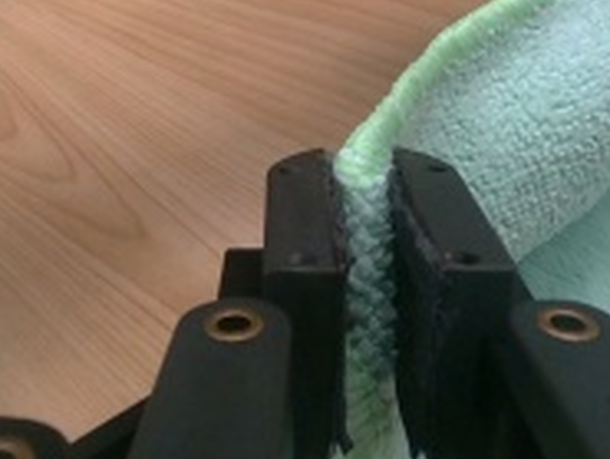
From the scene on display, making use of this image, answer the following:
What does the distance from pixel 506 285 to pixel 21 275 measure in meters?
0.170

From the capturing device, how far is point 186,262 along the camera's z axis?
201mm

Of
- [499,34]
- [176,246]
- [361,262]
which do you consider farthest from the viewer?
[176,246]

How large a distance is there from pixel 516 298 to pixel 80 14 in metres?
0.272

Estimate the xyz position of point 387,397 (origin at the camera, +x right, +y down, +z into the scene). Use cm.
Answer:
(1.0, 2.1, 9.2)

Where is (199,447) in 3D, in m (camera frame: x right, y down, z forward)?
(-0.008, 0.017, 0.056)

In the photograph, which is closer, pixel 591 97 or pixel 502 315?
pixel 502 315

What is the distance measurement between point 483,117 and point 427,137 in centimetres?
1.0

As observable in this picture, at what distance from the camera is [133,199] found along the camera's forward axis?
0.221 m

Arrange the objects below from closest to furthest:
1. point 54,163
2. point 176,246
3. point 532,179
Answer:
point 532,179 < point 176,246 < point 54,163

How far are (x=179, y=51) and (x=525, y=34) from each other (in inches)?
6.36

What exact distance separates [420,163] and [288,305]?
3.5cm

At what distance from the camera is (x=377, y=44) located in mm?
248

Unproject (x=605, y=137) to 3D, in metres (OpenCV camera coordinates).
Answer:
(0.053, -0.016, 0.127)

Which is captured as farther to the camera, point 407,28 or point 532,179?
point 407,28

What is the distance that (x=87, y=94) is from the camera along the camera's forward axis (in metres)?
0.262

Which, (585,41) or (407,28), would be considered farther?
(407,28)

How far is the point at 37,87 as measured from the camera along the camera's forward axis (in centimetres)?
27.0

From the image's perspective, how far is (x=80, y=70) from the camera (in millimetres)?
272

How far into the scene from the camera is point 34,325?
0.197 metres

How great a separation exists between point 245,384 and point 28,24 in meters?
0.285

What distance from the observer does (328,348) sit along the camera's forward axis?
0.256 ft

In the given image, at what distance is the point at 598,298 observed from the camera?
170 millimetres
